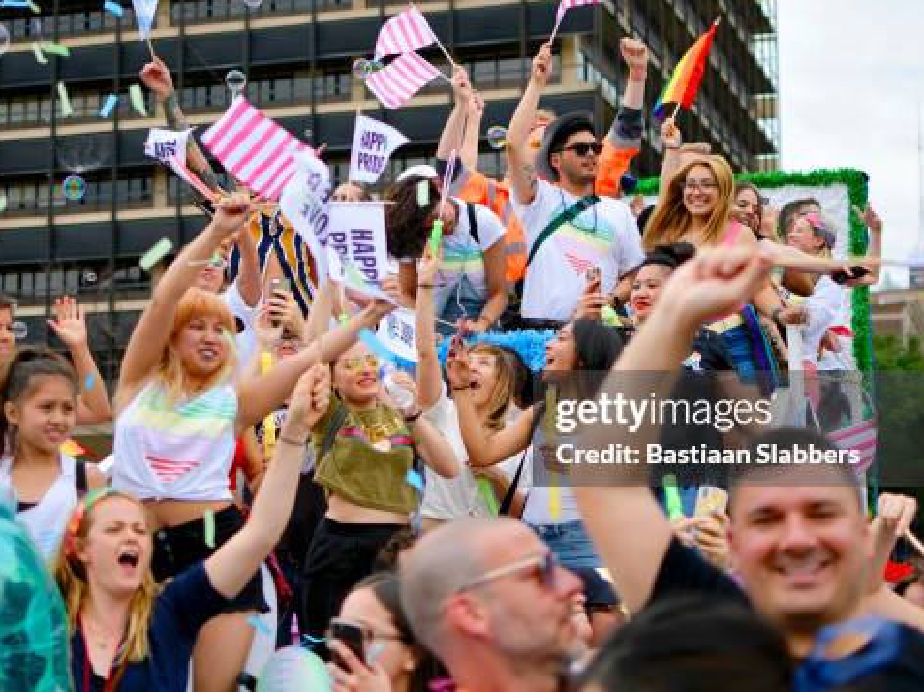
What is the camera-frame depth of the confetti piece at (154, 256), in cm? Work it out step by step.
Opposite edges: (140, 267), (171, 240)
Real size across the view: about 14.1 cm
Size in pixels = sqrt((171 - 140)^2 + (267 - 240)^2) = 41 px
Focal length: about 1540 px
Depth = focal length * real size / size in pixels = 1540 * 14.1 / 41 = 529.6 cm
